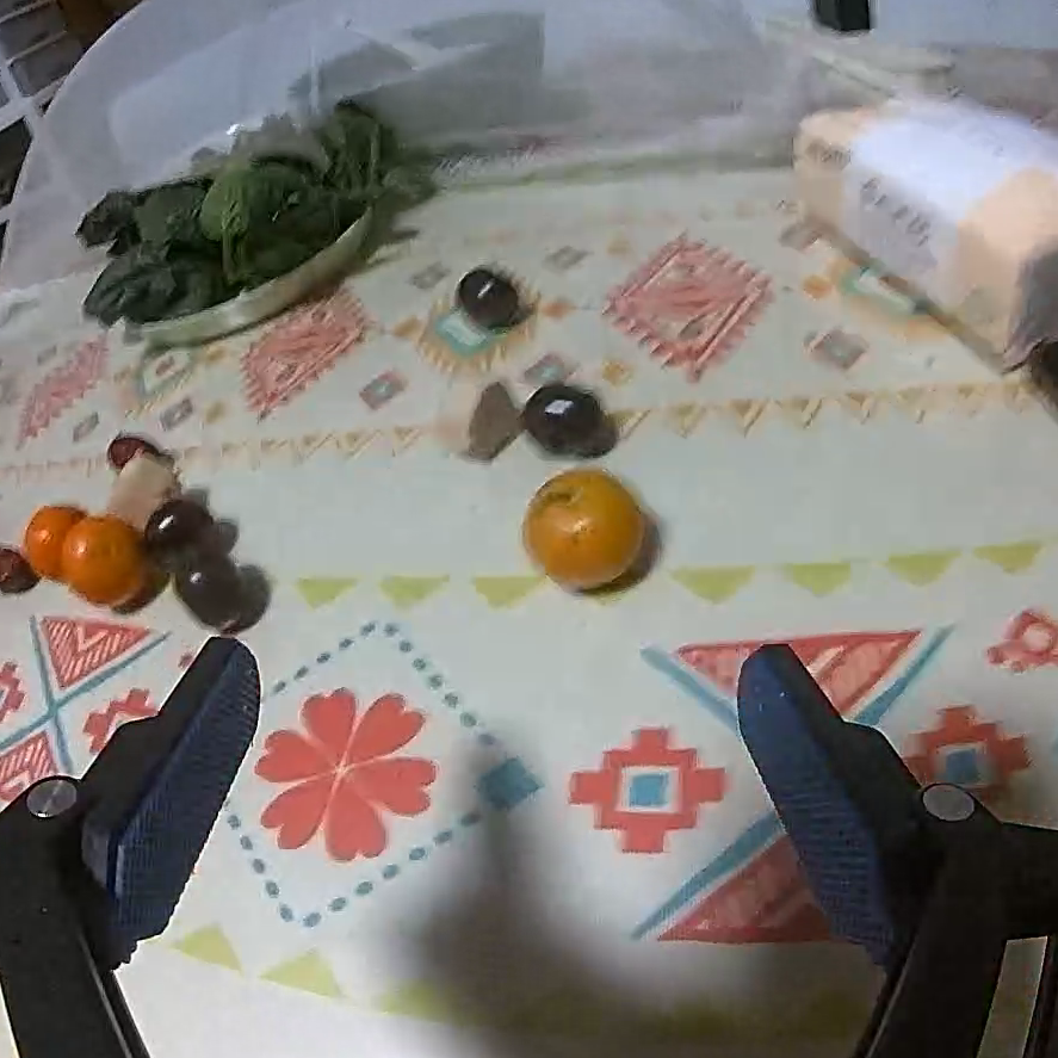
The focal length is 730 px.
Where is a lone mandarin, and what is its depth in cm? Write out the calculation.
Pixel: (582, 530)
Edge pixels: (542, 486), (628, 572)
Size in the image = √((628 − 542)² + (572 − 486)²) = 122 px
True size ≈ 3.3 cm
Distance from the camera = focal length × true size ÷ size in the image = 730 × 3.3 ÷ 122 = 19.7 cm
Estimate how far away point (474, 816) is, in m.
0.166
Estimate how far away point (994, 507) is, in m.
0.186
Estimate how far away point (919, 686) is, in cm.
15.7
